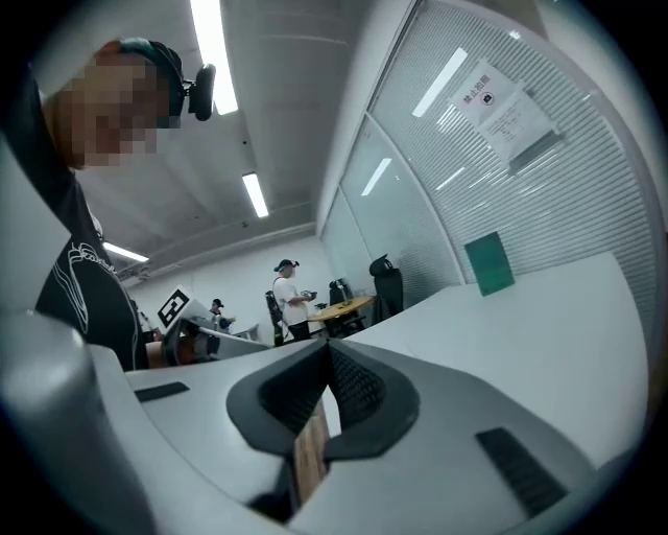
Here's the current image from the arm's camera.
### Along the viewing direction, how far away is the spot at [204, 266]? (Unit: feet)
roughly 12.5 feet

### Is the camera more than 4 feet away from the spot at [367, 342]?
no

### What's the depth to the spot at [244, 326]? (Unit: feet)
roughly 12.1 feet

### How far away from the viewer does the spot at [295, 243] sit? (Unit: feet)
roughly 14.6 feet

